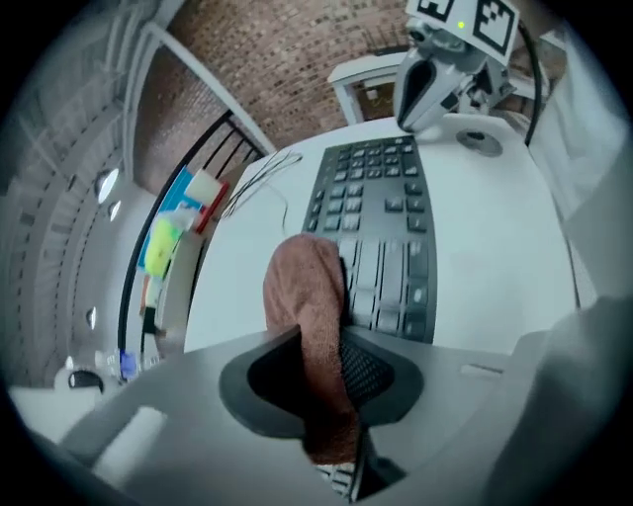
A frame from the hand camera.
What depth does the camera see the spot at (404, 201) at?
a. 35 cm b. 12 cm c. 60 cm d. 20 cm
b.
Does the spot at (294, 323) lie beyond 6 cm of the camera?
a. No b. Yes
b.
quick check: the spot at (286, 164) or the spot at (310, 335) closer to cam?
a. the spot at (310, 335) b. the spot at (286, 164)
a.
Compute the norm of the vector from the spot at (310, 335) to the spot at (453, 289).
a. 23 cm b. 48 cm c. 11 cm d. 97 cm
c.
Estimate the true distance between the spot at (330, 229) and the spot at (450, 274).
a. 8 cm b. 11 cm c. 16 cm d. 22 cm
b.
Has the spot at (330, 229) got more than 10 cm of space between it and the camera?
a. No b. Yes
b.
How far away does the spot at (453, 289) sit from the point where this was shot?
a. 9 cm b. 14 cm
a.
I want to know how far the spot at (450, 274) is from the camera.
a. 14 cm b. 7 cm c. 10 cm d. 5 cm
c.
